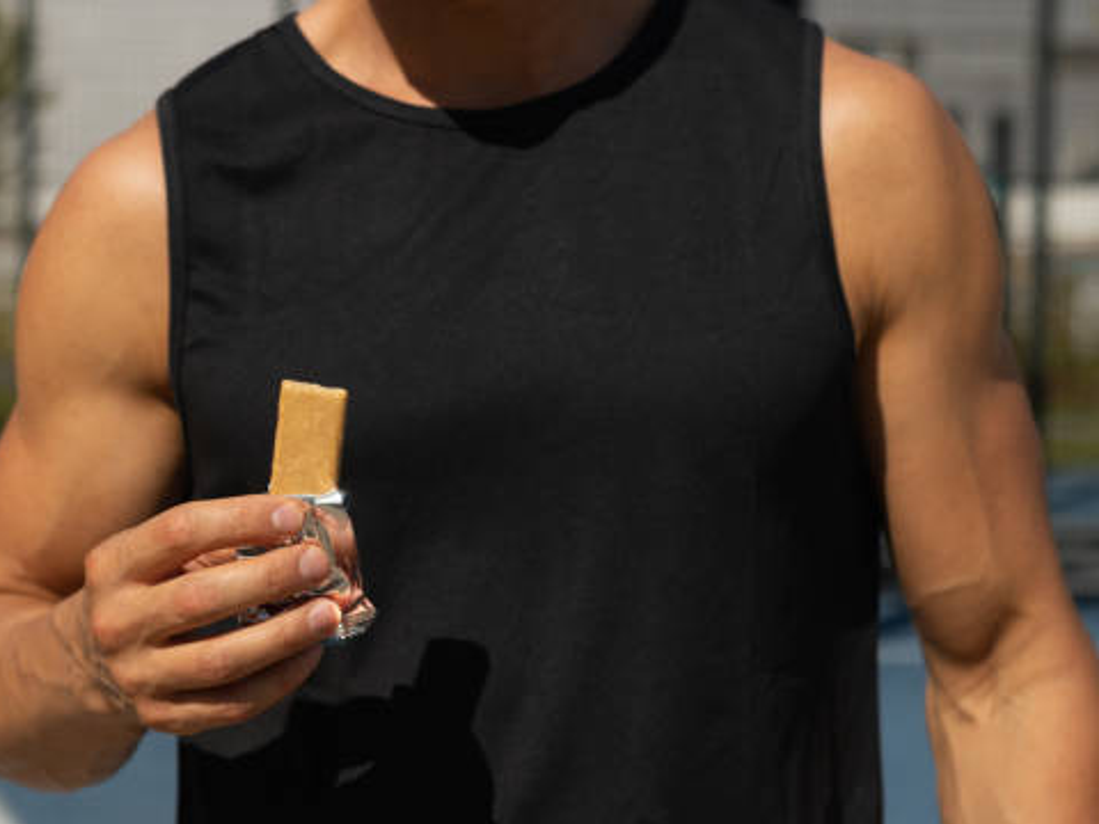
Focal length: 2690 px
Estimate the distance from the camera to the silver foil wrapper located at [342, 566].
[A] 2.4 feet
[B] 1.4 feet
[C] 4.0 feet
[D] 0.8 feet
[C] 4.0 feet

Does the silver foil wrapper located at [342, 566] measure less than 0.1 feet from side to side?
[A] No
[B] Yes
[A] No

